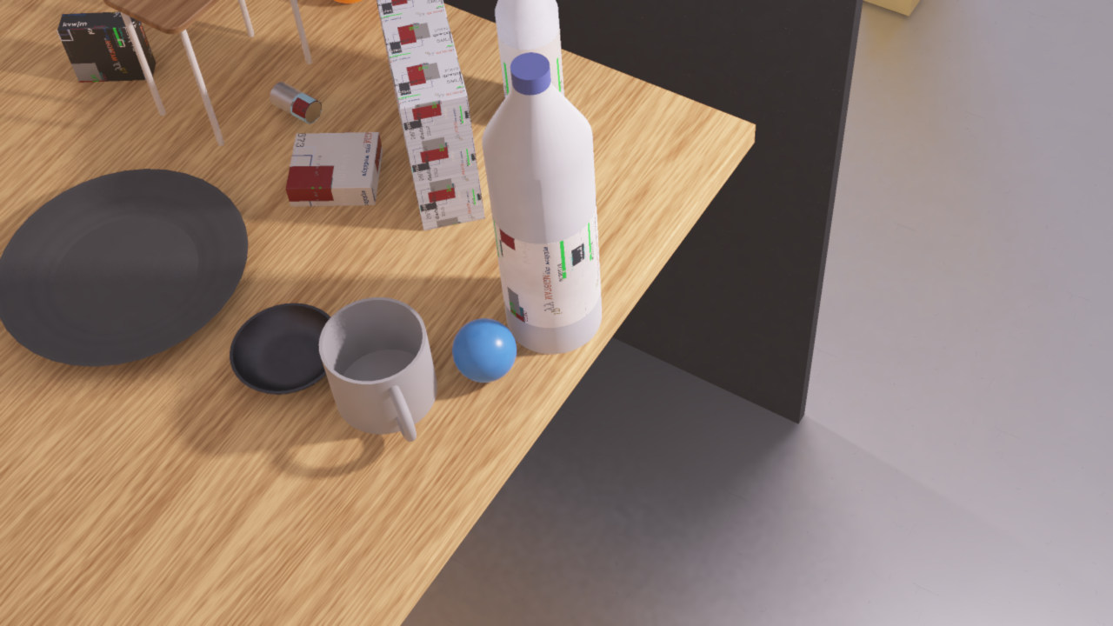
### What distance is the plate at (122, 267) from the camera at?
4.6 feet

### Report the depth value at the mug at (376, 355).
4.4 feet

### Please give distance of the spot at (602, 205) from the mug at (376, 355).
0.9 feet

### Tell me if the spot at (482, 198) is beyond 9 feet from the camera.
No

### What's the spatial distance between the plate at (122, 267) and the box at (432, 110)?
1.2 feet

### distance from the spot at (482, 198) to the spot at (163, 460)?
1.3 feet

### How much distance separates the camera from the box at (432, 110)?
4.3 feet

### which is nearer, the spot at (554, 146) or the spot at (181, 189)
The spot at (554, 146)

